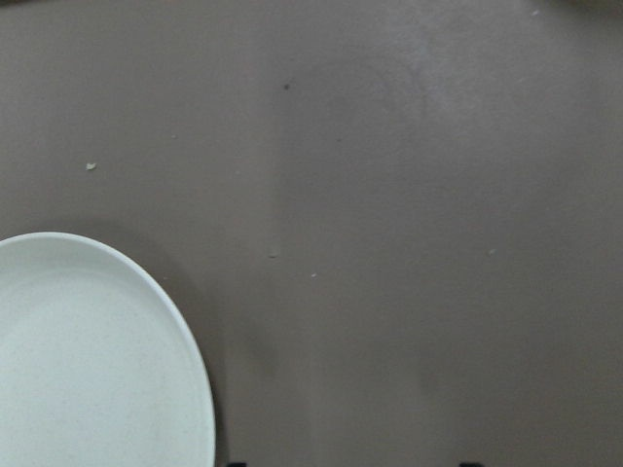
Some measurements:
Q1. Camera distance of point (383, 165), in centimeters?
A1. Approximately 23.2 cm

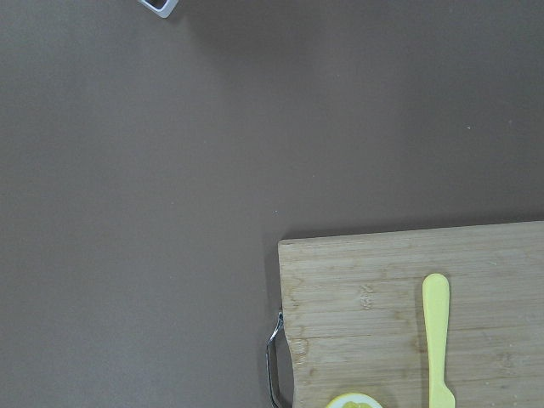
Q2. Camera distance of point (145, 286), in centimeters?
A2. Approximately 35.8 cm

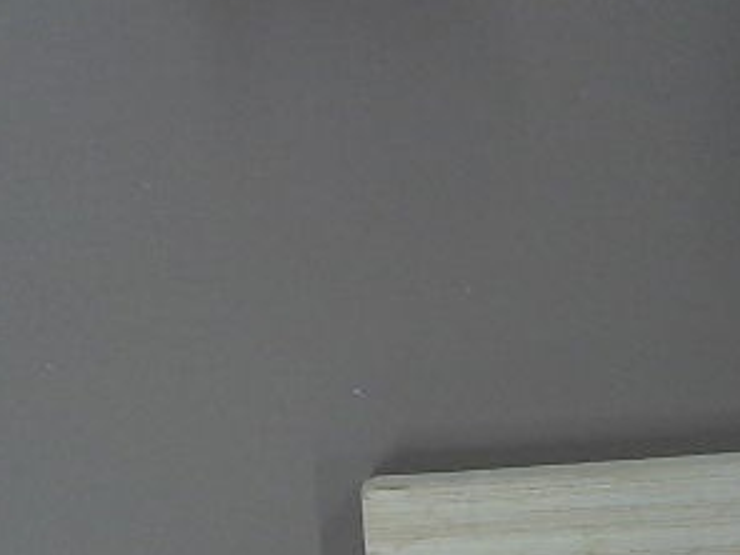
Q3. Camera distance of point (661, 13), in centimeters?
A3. Approximately 34.8 cm

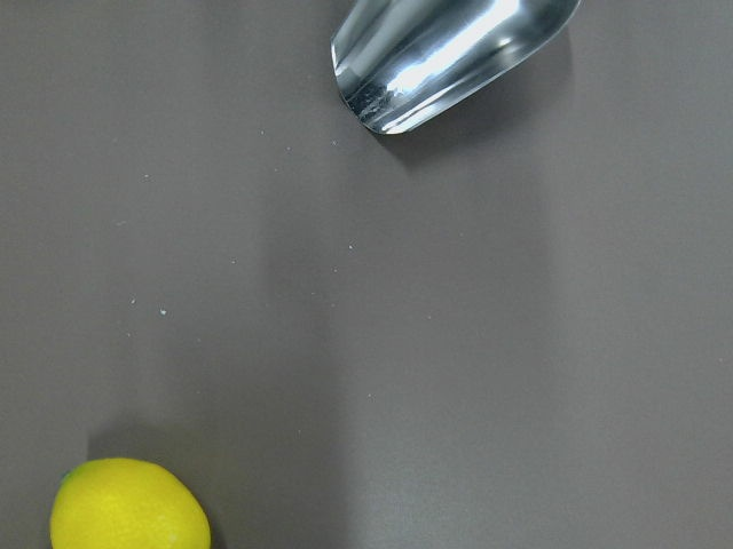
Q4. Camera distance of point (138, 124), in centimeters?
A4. Approximately 32.0 cm

